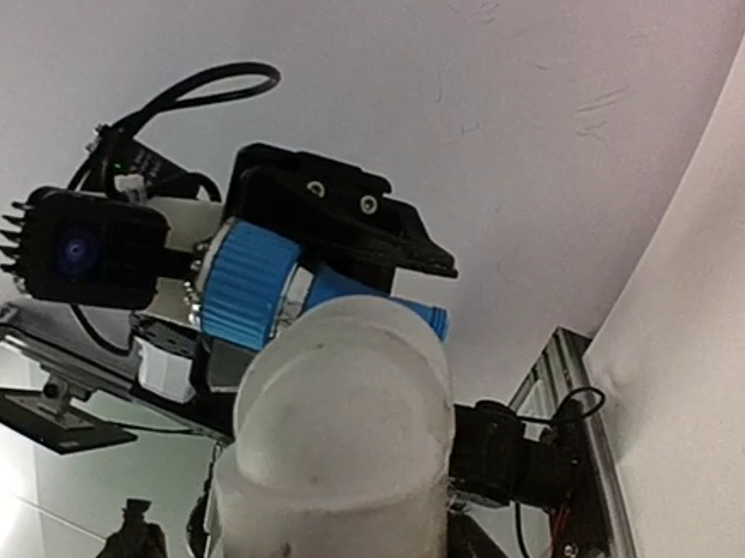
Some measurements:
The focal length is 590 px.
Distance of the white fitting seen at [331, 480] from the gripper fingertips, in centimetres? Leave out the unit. 2.9
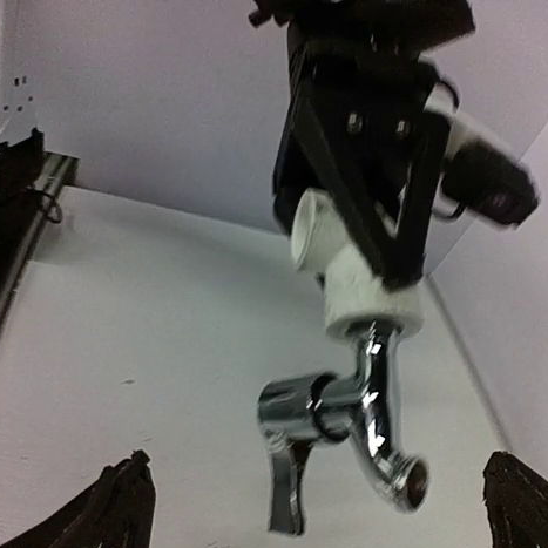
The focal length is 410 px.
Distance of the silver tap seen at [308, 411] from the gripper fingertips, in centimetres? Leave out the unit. 5.2
